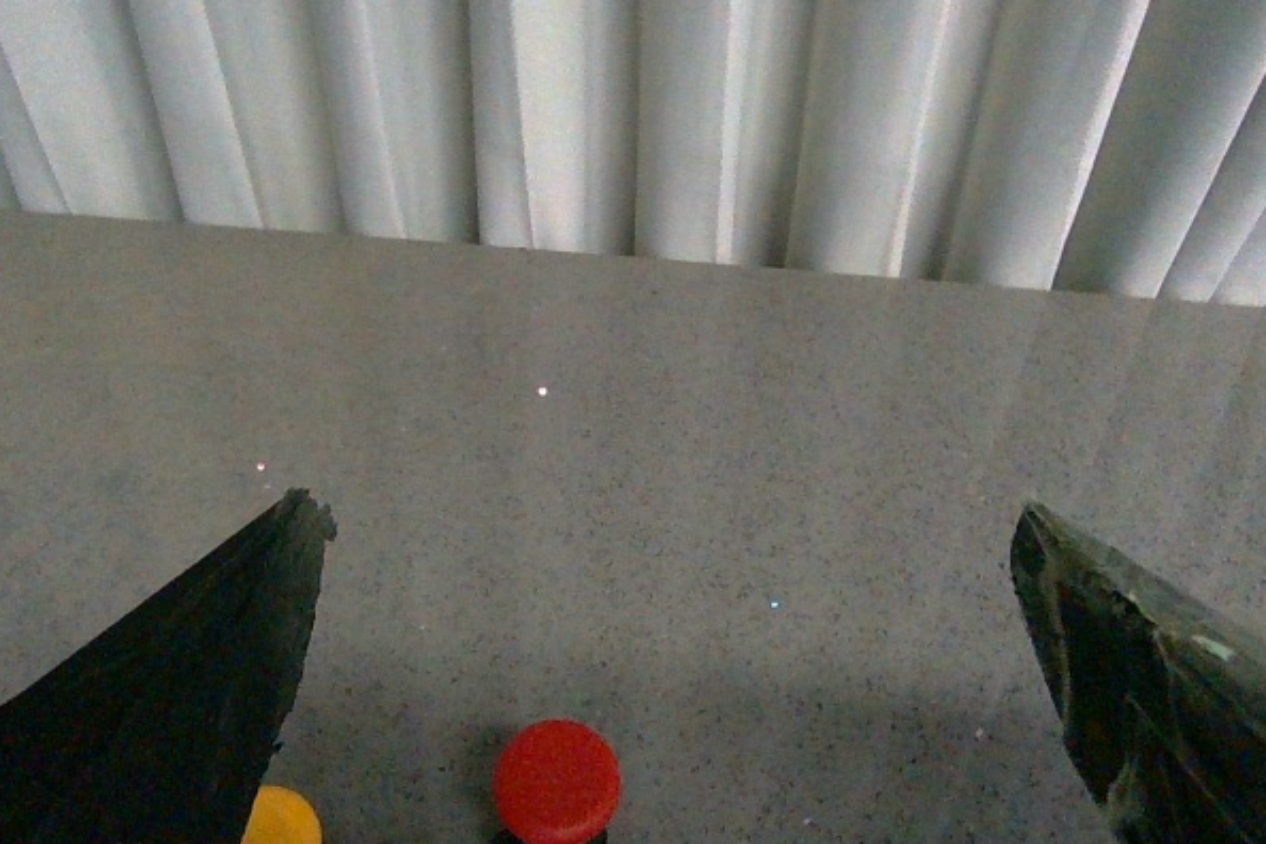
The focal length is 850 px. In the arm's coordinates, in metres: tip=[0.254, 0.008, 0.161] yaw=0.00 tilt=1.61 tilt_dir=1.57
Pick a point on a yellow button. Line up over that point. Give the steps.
Yellow button: at (282, 815)
Where the gripper would land: below the picture
Offset right in the picture ≈ -0.087 m
Offset up in the picture ≈ 0.065 m
Picture right, in the arm's axes = (cos(yaw), sin(yaw)) = (cos(0.00), sin(0.00)) = (1.000, 0.000)
Picture up, in the arm's axes = (-sin(yaw), cos(yaw)) = (0.000, 1.000)
Move = offset right × picture right + offset up × picture up = -0.087 × (1.000, 0.000) + 0.065 × (0.000, 1.000) = (-0.087, 0.065) m
Goal = tip + move = (0.254, 0.008) + (-0.087, 0.065) = (0.167, 0.073) m
Distance to move = √((-0.087)² + 0.065²) = 0.109 m
Lined up to begin with (within 0.02 m)? 0.109 ≥ 0.02, so no
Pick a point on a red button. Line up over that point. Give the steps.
Red button: at (557, 783)
Where the gripper would land: below the picture
Offset right in the picture ≈ -0.011 m
Offset up in the picture ≈ 0.074 m
Picture right, in the arm's axes = (cos(yaw), sin(yaw)) = (cos(0.00), sin(0.00)) = (1.000, 0.000)
Picture up, in the arm's axes = (-sin(yaw), cos(yaw)) = (0.000, 1.000)
Move = offset right × picture right + offset up × picture up = -0.011 × (1.000, 0.000) + 0.074 × (0.000, 1.000) = (-0.011, 0.074) m
Goal = tip + move = (0.254, 0.008) + (-0.011, 0.074) = (0.243, 0.082) m
Distance to move = √((-0.011)² + 0.074²) = 0.075 m
Lined up to begin with (within 0.02 m)? 0.075 ≥ 0.02, so no
